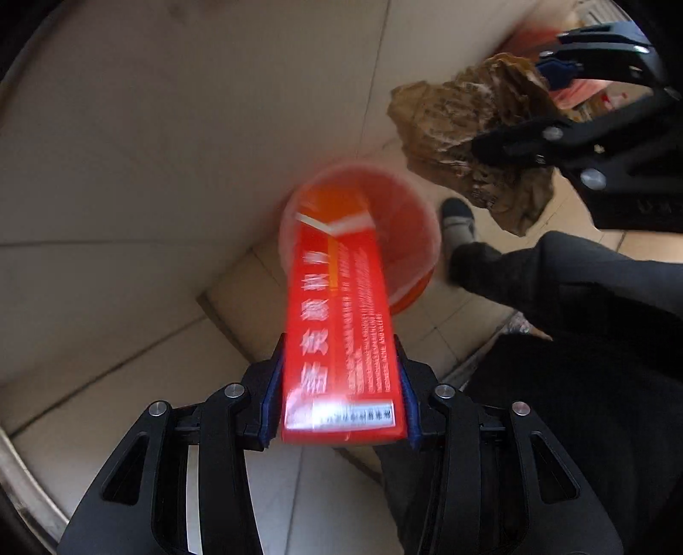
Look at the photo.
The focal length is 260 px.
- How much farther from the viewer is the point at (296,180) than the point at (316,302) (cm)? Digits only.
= 34.8
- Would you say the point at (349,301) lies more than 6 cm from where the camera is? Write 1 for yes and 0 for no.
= 1
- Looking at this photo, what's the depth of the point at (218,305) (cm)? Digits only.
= 77.2
